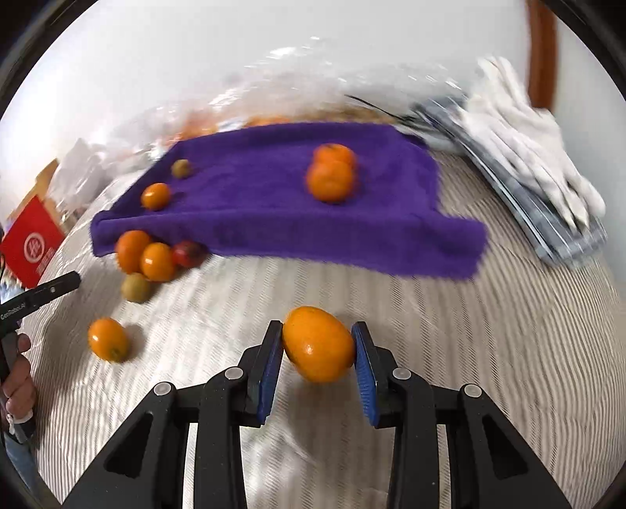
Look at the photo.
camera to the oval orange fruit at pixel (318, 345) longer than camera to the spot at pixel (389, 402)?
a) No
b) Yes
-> b
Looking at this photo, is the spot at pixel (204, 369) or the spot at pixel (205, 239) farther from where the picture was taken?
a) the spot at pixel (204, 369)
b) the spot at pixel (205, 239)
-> b
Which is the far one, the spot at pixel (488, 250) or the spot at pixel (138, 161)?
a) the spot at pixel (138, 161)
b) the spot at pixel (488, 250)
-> a
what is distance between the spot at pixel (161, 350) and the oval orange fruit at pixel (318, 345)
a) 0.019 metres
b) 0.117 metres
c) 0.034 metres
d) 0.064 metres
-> b
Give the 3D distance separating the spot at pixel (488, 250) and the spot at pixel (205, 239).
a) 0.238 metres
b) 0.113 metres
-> a
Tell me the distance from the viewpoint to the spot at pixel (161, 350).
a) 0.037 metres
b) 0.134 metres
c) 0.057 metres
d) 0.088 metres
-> b
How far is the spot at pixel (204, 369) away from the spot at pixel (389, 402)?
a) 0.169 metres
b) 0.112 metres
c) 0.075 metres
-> b
